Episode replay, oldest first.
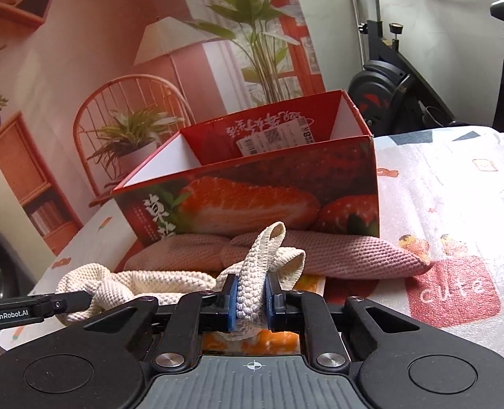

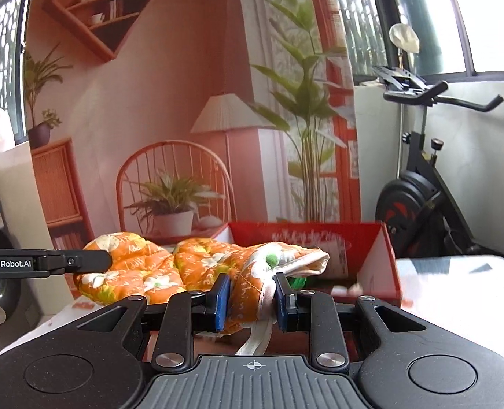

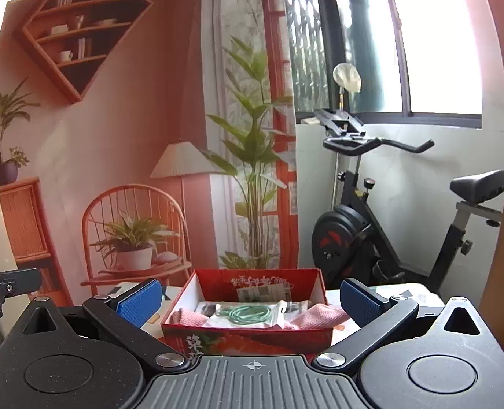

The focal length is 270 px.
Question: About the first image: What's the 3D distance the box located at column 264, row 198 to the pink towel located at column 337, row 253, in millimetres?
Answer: 93

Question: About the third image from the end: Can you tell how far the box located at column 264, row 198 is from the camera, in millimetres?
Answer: 282

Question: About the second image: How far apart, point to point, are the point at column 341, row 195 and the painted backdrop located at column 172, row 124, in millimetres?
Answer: 706

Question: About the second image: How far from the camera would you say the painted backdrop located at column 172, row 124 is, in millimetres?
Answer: 911

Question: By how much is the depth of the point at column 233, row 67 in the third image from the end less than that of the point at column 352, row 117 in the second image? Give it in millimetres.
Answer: 135

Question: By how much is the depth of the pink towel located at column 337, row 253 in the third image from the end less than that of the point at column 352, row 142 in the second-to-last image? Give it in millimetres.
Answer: 778

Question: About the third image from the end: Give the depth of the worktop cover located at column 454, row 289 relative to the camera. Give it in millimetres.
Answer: 202

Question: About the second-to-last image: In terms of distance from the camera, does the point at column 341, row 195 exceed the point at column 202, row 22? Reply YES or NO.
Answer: YES.

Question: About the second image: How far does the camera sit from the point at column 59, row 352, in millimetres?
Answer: 50

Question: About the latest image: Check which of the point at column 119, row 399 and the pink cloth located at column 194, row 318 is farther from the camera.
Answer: pink cloth located at column 194, row 318

